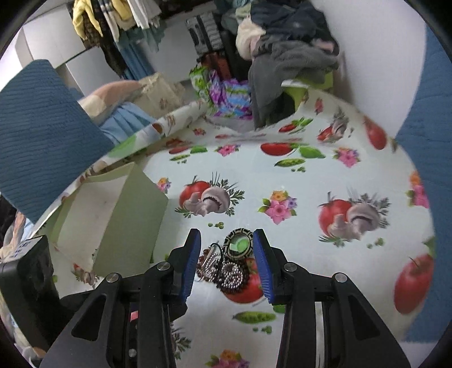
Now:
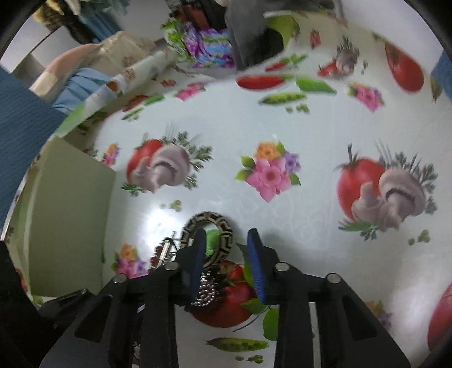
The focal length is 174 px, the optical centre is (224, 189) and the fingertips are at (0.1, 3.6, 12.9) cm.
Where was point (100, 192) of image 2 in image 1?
[158, 211]
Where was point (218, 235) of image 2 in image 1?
[248, 241]
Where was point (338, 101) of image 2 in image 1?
[325, 163]
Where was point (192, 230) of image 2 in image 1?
[232, 238]
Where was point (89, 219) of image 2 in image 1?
[148, 228]
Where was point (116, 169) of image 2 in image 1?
[169, 197]
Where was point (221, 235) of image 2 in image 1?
[249, 241]
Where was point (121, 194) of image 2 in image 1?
[175, 215]
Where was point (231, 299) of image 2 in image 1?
[253, 283]
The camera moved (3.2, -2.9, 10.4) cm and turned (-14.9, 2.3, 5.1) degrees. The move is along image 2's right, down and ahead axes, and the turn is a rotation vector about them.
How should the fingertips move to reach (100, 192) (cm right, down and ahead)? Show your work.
Same point in image 1: (158, 211)
Lens distortion: too large to triangulate
Depth by eye ≈ 18.4 cm
Right of the camera ≈ -16.0 cm
Down from the camera ≈ 0.4 cm
From the fingertips = (right, down, depth) - fingertips = (-16.0, 0.4, 18.4) - (0.1, 3.6, 12.9) = (-16.1, -3.2, 5.5) cm
Is that point where the fingertips would close? no
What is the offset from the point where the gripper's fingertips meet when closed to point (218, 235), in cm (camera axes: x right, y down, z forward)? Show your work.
Same point in image 1: (248, 241)
Lens distortion: small
Without the rotation = (248, 241) rotated by (14.9, -2.3, -5.1) degrees = (242, 192)
Shift in y = 192 - 235 = -43 px
Pixels from centre = 192 - 189 = 3 px
Depth = (focal length × move down - pixels from centre × move ahead) / shift = (174 × (-2.9) - 3 × 10.4) / (-43) = (-504.6 - 31.2) / (-43) = -535.8 / (-43) = 12.5 cm
Right of the camera = (x - centre x) × depth / focal length = (218 - 224) × 12.5 / 174 = -0.4 cm
Down from the camera = (y - centre y) × depth / focal length = (235 - 189) × 12.5 / 174 = 3.3 cm
From the fingertips = (right, down, depth) - fingertips = (-0.4, 3.3, 12.5) - (0.1, 3.6, 12.9) = (-0.5, -0.3, -0.4) cm
Is that point where the fingertips would close? yes
